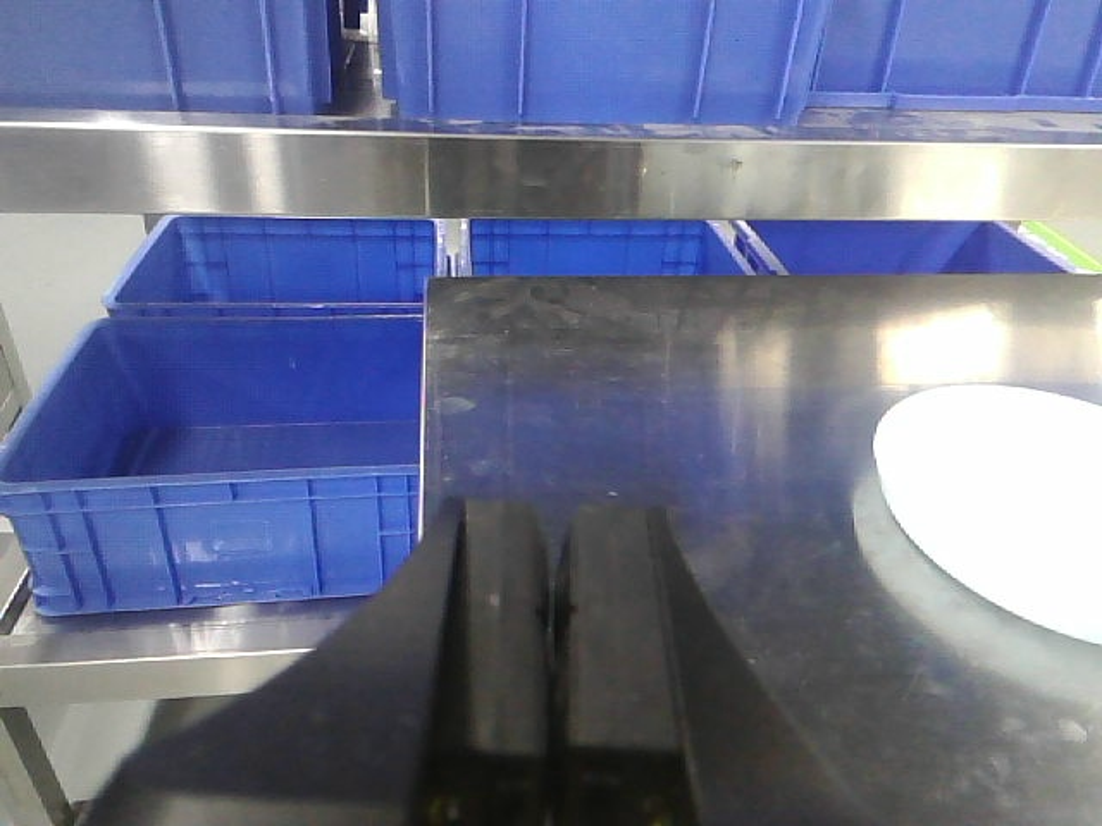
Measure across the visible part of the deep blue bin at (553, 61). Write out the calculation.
Actual size ≈ 30.1 cm
Edges: (384, 61), (815, 61)
Size in the image = 815 − 384 = 431 px
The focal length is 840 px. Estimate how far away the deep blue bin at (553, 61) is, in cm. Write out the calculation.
Distance from the camera = focal length × actual size / size in the image = 840 × 30.1 / 431 = 58.7 cm
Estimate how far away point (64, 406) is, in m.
0.873
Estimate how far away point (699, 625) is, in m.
0.089
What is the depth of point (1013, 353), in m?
0.539
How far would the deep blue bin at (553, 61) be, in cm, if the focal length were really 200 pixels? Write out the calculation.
Distance from the camera = focal length × actual size / size in the image = 200 × 30.1 / 431 = 14.0 cm
